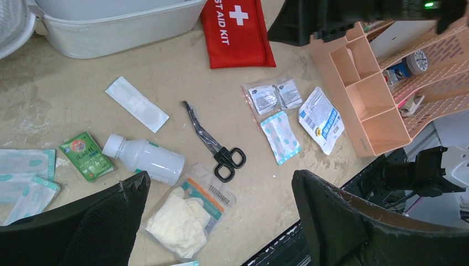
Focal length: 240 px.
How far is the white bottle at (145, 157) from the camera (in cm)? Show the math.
Physical size ~ 9.8 cm
Opposite edges: (106, 143), (181, 171)
Size in pixels = sqrt((181 - 106)**2 + (171 - 143)**2) = 80 px
Distance = focal length * physical size / size in pixels = 240 * 9.8 / 80 = 29.4 cm
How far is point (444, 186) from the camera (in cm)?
43.5
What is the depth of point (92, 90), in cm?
32.3
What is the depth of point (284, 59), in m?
0.489
